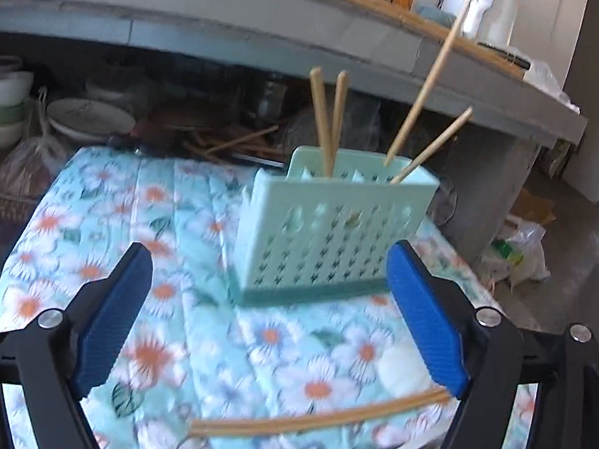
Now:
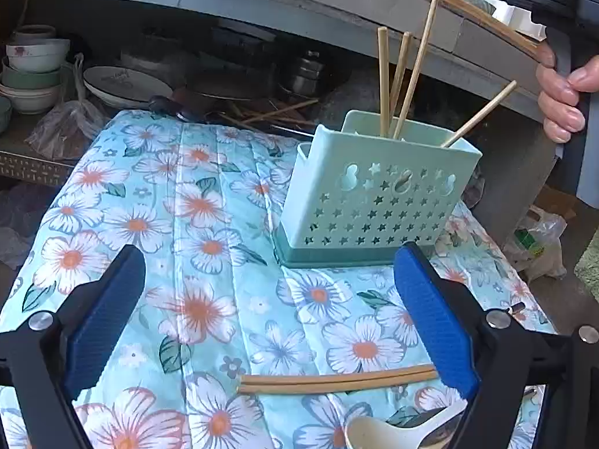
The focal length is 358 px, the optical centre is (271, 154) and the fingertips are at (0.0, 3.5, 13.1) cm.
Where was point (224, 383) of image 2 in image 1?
[175, 426]
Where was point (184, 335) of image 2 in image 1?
[136, 380]
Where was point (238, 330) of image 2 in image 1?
[189, 374]
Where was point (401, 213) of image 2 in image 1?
[356, 249]
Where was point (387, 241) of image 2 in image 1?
[343, 276]
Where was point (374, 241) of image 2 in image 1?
[329, 277]
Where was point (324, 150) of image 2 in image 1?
[265, 197]
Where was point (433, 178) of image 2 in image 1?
[386, 213]
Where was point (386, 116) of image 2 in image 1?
[328, 159]
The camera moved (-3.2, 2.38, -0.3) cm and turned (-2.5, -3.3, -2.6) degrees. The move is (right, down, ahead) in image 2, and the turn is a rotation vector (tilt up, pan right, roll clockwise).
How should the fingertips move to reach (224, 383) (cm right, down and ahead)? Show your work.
Match in image 1: (175, 426)
Lens distortion: too large to triangulate
Depth by eye ≈ 20.1 cm
Right of the camera ≈ -3.1 cm
Down from the camera ≈ 15.2 cm
Offset = (right, down, depth) − fingertips = (-3.1, 15.2, 20.1) − (0.0, 3.5, 13.1) = (-3.1, 11.7, 7.0) cm
Would closing now pinch that exact spot? no
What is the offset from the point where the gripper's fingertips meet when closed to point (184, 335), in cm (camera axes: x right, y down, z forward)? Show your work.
Match in image 1: (136, 380)
Lens distortion: too large to triangulate
Depth by eye ≈ 22.5 cm
Right of the camera ≈ -6.1 cm
Down from the camera ≈ 12.8 cm
Offset = (right, down, depth) − fingertips = (-6.1, 12.8, 22.5) − (0.0, 3.5, 13.1) = (-6.1, 9.3, 9.4) cm
Would closing now pinch that exact spot? no
